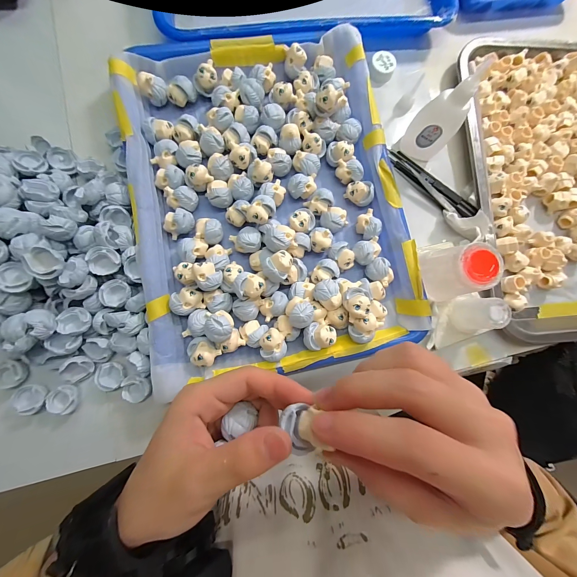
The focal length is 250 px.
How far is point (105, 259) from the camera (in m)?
0.210
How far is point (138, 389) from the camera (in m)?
0.223
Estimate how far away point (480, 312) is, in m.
0.236
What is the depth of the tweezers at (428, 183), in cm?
28.2
